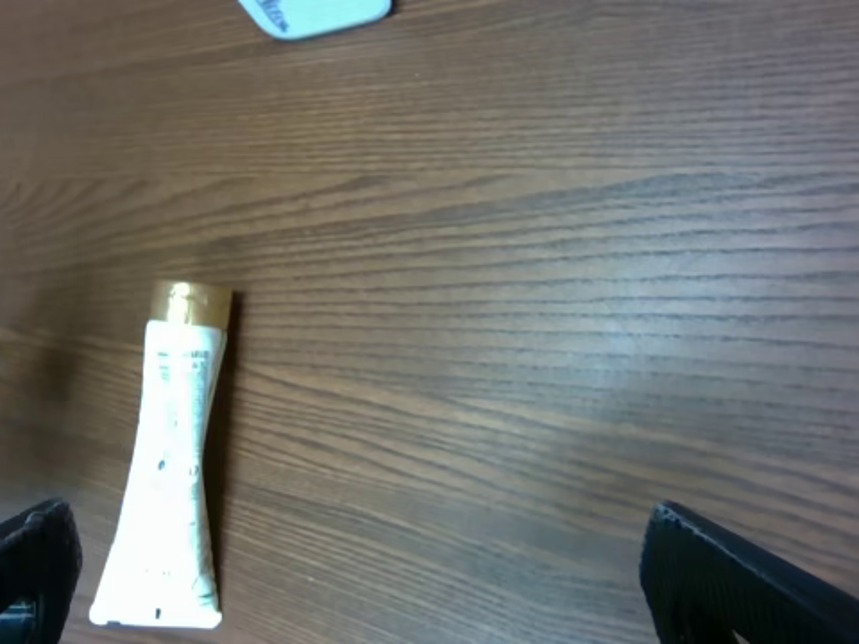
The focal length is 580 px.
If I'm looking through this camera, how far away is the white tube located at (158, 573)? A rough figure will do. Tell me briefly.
It's about 34cm away.
